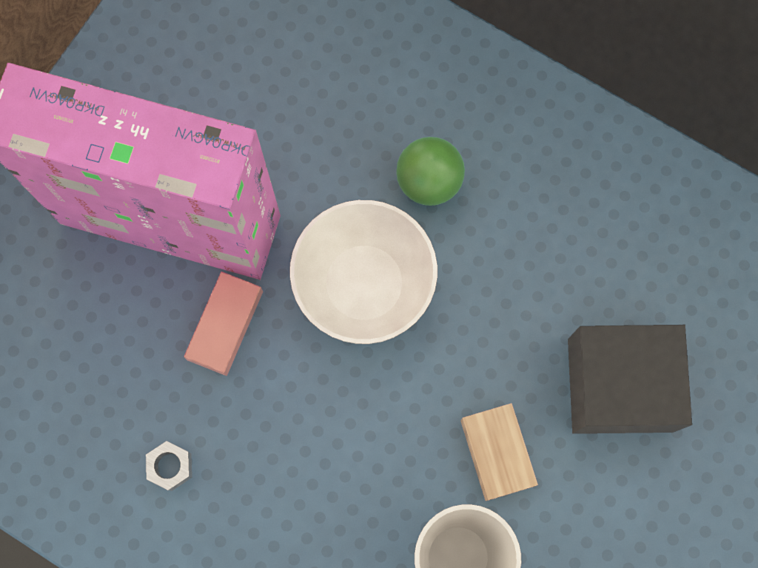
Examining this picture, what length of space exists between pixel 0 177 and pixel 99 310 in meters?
0.141

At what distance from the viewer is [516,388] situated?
93.2cm

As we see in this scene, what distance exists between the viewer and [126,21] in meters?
0.998

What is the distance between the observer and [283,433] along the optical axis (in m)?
0.924

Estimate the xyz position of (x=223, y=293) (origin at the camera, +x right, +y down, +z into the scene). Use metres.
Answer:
(-0.122, 0.007, 0.929)

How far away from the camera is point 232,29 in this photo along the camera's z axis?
0.997 metres

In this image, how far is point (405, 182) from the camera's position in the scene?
927 millimetres

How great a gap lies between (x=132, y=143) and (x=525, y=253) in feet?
1.133

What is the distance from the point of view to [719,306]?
0.946 meters

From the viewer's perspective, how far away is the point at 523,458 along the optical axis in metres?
0.898

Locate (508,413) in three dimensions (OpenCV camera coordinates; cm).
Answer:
(9.9, 9.9, 90.6)

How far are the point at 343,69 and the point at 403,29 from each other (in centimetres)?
6.1

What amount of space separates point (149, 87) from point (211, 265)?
0.537ft

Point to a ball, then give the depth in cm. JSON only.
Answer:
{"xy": [430, 171], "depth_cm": 91.5}

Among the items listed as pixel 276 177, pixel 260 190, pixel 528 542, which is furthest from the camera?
pixel 276 177

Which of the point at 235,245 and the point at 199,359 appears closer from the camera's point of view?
the point at 235,245

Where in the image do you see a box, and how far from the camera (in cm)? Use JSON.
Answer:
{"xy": [139, 170], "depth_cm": 75.6}

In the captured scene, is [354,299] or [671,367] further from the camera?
[354,299]

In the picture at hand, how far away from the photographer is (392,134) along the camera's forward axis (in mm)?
977
